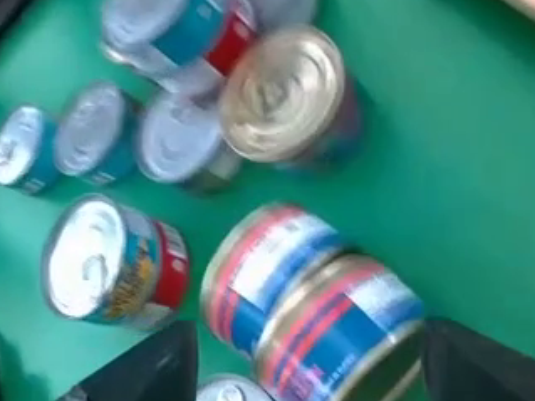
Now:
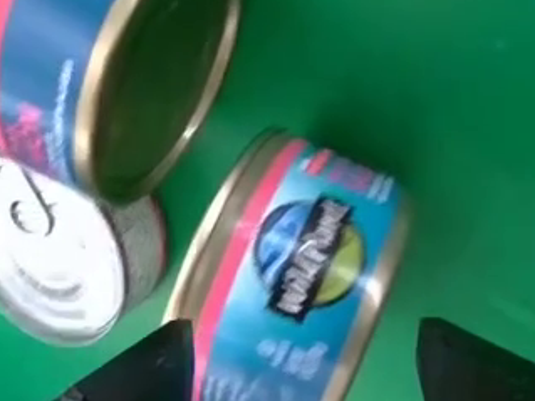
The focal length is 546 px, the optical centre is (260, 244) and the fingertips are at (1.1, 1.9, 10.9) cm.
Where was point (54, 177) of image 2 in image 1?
out of view
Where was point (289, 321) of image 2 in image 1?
out of view
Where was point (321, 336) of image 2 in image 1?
out of view
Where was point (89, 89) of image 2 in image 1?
[352, 378]
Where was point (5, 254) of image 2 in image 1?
out of view
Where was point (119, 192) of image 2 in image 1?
out of view
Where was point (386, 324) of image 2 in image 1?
out of view
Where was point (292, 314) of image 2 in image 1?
out of view
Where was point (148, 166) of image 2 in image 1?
out of view
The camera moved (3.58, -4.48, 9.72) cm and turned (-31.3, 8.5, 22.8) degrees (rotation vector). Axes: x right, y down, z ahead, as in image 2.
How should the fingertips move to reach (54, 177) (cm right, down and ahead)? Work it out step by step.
Same point in image 1: out of view, so can't triangulate
Estimated depth ≈ 13.8 cm
Right of the camera = (x - centre x) × depth / focal length = (54 - 260) × 13.8 / 546 = -5.2 cm
Down from the camera = (y - centre y) × depth / focal length = (177 - 244) × 13.8 / 546 = -1.7 cm
Offset = (right, down, depth) - fingertips = (-5.2, -1.7, 13.8) - (1.1, 1.9, 10.9) = (-6.3, -3.6, 2.9) cm
Between the fingers? no
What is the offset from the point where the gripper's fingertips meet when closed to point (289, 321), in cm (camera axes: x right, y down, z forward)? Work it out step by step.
Same point in image 1: out of view, so can't triangulate
Estimated depth ≈ 12.0 cm
Right of the camera = (x - centre x) × depth / focal length = (289 - 260) × 12.0 / 546 = 0.6 cm
Down from the camera = (y - centre y) × depth / focal length = (321 - 244) × 12.0 / 546 = 1.7 cm
Offset = (right, down, depth) - fingertips = (0.6, 1.7, 12.0) - (1.1, 1.9, 10.9) = (-0.5, -0.2, 1.1) cm
Between the fingers? maybe
